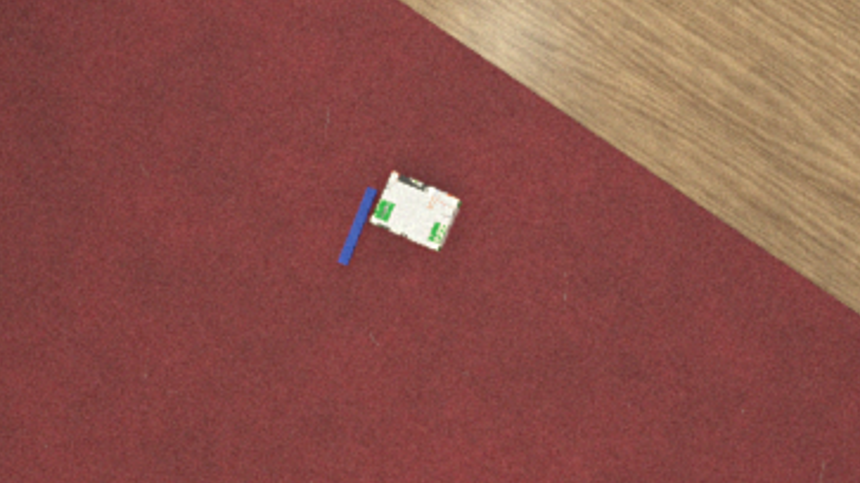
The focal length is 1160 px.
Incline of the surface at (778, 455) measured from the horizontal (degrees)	0 deg
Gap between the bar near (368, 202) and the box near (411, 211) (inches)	0.3 in
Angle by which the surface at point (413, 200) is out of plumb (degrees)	90 deg
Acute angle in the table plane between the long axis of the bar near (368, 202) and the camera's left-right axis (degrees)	69 deg
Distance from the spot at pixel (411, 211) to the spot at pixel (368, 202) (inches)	1.8 in
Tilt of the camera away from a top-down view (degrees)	10 deg
